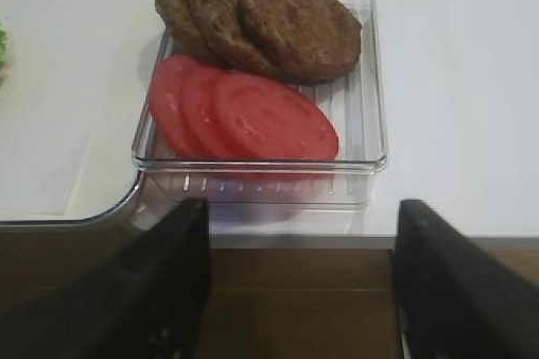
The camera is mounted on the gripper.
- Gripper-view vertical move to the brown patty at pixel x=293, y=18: up
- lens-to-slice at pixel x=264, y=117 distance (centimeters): 30.0
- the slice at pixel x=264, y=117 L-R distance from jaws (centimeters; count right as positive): -2.2
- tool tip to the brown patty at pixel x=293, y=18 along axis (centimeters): 24.9
